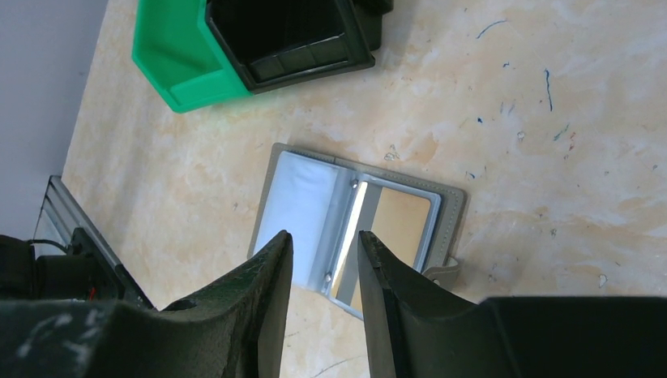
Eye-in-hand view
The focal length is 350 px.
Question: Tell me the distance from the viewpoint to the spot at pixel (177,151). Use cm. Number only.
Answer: 42.0

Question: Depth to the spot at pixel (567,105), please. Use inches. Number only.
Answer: 7.4

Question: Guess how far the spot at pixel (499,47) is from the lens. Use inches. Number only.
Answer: 8.3

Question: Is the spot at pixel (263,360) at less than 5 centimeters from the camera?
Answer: nope

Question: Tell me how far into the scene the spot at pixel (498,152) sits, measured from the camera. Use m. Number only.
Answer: 0.205

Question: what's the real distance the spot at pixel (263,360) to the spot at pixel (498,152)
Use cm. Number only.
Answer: 17.9

